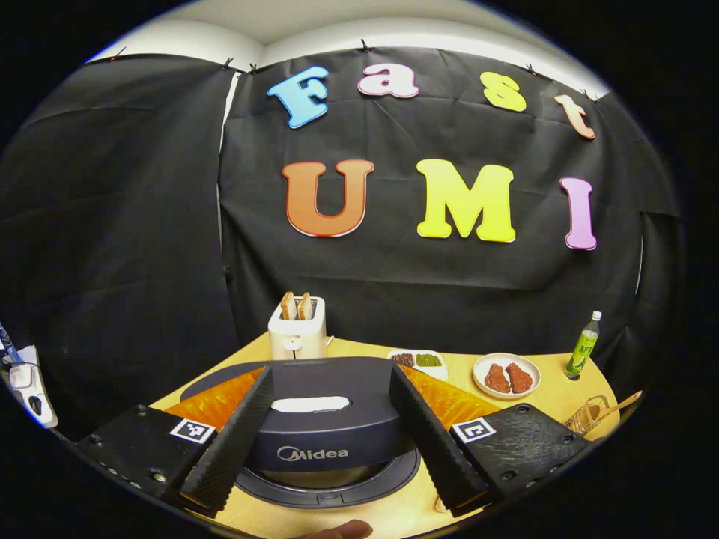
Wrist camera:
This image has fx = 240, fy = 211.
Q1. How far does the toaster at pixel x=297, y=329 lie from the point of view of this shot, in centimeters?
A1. 44.7cm

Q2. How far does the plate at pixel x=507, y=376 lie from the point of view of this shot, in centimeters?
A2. 44.7cm

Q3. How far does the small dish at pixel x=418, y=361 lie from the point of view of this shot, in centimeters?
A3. 55.6cm

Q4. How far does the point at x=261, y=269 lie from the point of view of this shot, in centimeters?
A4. 80.7cm

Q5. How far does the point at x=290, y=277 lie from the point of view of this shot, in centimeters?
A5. 78.1cm

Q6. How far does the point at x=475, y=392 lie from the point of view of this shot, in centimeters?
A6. 42.4cm

